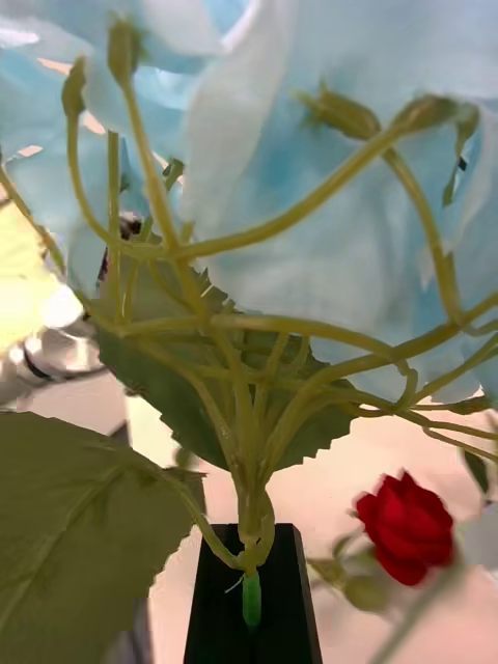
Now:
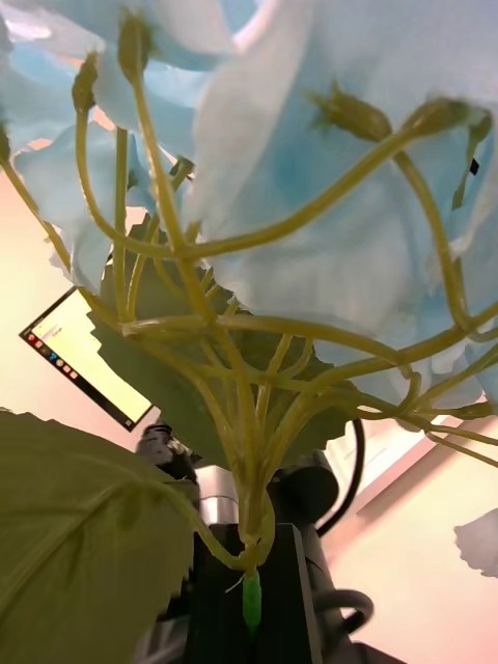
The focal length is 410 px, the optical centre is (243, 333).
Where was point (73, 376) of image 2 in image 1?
out of view
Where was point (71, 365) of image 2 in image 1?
out of view
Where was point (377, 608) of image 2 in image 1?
hidden
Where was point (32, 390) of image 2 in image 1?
out of view
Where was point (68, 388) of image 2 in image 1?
out of view
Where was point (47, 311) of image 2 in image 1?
out of view
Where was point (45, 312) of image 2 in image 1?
out of view
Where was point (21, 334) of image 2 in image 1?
out of view
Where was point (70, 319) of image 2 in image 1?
out of view
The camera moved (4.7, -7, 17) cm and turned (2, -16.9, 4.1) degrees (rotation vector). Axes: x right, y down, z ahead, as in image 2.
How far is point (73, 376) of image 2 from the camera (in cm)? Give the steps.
Same point in image 1: out of view, so can't triangulate
Depth by eye: about 180.1 cm
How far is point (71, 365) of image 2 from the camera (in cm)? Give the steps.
Same point in image 1: out of view, so can't triangulate
Depth by eye: about 178.9 cm
